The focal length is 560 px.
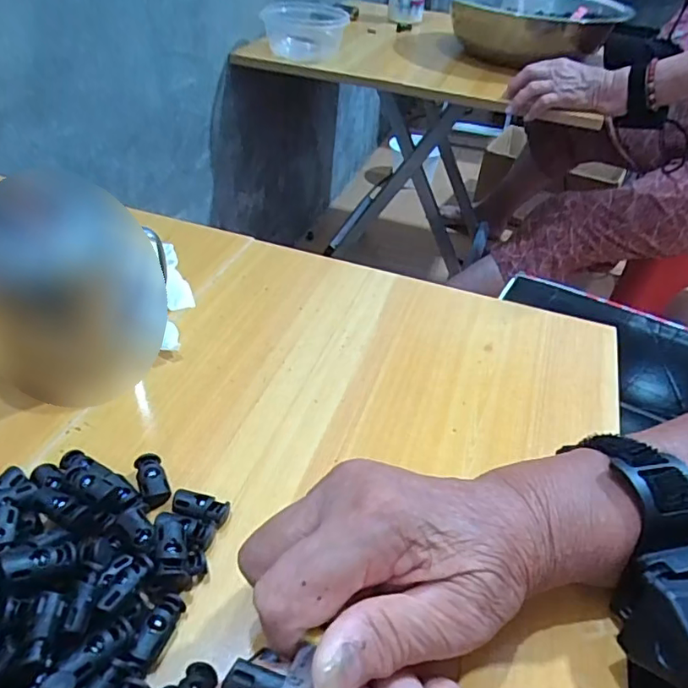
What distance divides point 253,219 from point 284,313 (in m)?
0.756

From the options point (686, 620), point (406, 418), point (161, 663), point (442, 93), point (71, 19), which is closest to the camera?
point (686, 620)

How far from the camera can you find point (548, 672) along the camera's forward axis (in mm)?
230

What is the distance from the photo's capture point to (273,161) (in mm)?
1159

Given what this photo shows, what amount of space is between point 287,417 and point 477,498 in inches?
5.36

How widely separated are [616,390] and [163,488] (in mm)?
279

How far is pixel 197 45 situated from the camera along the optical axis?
0.804 m

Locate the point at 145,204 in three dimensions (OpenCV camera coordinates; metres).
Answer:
(-0.282, -0.197, 0.796)

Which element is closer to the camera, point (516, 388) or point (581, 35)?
point (516, 388)

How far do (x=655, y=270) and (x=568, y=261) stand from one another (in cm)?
21.1

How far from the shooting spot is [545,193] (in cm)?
139.9

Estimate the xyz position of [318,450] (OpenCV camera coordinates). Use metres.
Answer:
(-0.014, 0.060, 0.309)

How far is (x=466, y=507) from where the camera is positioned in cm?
21.6

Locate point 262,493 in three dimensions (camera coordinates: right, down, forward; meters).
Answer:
(-0.042, 0.077, 0.288)

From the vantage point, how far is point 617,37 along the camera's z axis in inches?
55.38

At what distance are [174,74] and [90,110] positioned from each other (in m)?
0.170

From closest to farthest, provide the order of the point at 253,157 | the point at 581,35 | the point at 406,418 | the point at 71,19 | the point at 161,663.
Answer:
the point at 161,663
the point at 406,418
the point at 71,19
the point at 581,35
the point at 253,157

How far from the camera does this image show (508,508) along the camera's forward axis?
227mm

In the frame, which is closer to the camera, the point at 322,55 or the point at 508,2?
the point at 322,55

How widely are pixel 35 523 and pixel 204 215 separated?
0.768 m

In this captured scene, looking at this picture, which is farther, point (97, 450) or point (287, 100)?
point (287, 100)

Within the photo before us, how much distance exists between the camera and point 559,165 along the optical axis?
4.224 feet

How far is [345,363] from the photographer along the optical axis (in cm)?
36.5
